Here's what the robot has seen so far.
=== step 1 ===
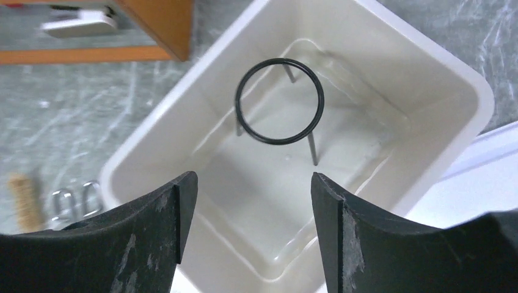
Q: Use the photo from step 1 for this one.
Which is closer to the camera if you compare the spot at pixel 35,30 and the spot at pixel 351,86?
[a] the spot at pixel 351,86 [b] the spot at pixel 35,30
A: [a] the spot at pixel 351,86
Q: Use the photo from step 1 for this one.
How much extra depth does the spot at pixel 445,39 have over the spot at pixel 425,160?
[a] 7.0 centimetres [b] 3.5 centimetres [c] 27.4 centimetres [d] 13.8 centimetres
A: [d] 13.8 centimetres
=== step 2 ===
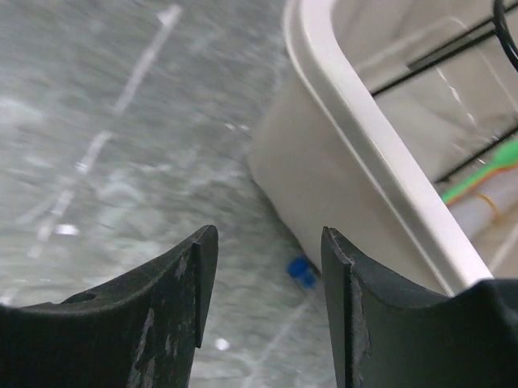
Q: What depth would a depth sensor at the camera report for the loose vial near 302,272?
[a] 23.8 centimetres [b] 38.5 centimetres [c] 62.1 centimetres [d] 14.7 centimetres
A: [a] 23.8 centimetres
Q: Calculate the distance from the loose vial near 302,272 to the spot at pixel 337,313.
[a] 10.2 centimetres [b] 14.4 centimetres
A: [b] 14.4 centimetres
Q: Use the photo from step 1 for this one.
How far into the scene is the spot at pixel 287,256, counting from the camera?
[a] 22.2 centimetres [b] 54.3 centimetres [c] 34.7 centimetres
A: [c] 34.7 centimetres
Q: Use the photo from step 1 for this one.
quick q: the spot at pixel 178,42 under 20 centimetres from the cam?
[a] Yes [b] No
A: [b] No
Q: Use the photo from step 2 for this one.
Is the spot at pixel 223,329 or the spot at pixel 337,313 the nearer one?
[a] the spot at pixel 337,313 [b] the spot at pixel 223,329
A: [a] the spot at pixel 337,313
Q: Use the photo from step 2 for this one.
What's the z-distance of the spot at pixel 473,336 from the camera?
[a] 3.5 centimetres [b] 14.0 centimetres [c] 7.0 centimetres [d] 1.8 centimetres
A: [a] 3.5 centimetres
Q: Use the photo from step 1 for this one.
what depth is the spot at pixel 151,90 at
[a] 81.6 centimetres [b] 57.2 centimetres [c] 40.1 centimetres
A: [c] 40.1 centimetres
